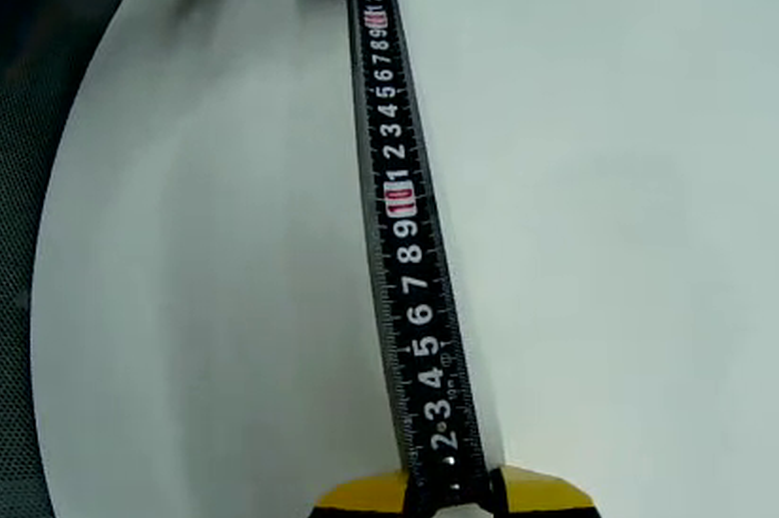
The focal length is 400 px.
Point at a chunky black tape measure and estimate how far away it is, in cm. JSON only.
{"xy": [413, 292], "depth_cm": 11.8}
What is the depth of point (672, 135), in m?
0.156
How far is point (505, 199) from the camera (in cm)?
14.7
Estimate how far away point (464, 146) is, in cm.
15.2
